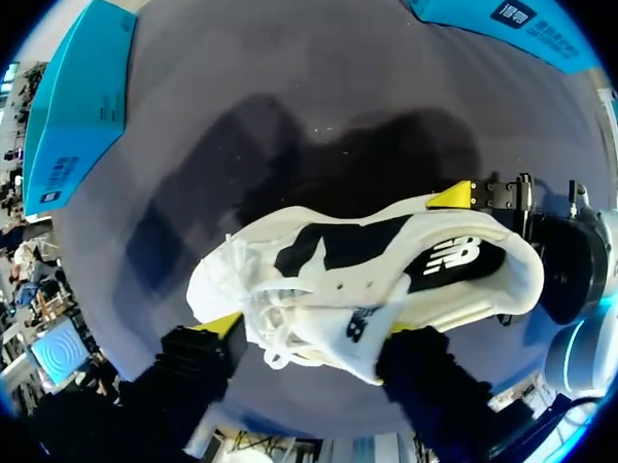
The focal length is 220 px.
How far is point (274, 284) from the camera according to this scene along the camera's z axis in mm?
131

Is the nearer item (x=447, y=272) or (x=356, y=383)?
(x=447, y=272)

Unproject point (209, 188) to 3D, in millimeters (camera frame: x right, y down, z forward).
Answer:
(-102, -44, 205)

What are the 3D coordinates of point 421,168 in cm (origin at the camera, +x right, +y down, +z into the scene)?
(10.2, -5.7, 17.2)

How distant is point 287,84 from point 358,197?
126 millimetres

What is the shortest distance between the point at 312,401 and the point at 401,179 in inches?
13.11

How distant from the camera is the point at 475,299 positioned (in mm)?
117

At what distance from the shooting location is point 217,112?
0.606 ft

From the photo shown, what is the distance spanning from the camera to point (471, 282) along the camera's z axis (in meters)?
0.141

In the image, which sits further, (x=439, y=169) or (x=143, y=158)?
(x=143, y=158)

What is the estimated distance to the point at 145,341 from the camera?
11.85 inches

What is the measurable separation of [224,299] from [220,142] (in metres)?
0.148

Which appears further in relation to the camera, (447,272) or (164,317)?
(164,317)

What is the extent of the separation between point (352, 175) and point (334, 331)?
0.132 metres

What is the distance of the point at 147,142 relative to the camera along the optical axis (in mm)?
202

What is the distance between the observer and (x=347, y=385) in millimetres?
245

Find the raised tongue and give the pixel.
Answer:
(365, 330)

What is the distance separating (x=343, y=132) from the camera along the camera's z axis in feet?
0.576
